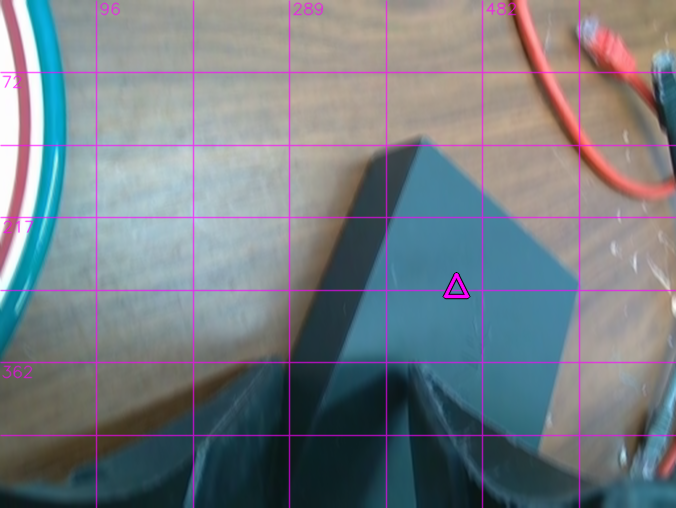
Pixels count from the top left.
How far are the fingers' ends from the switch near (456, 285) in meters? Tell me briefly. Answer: I estimate 0.047 meters.
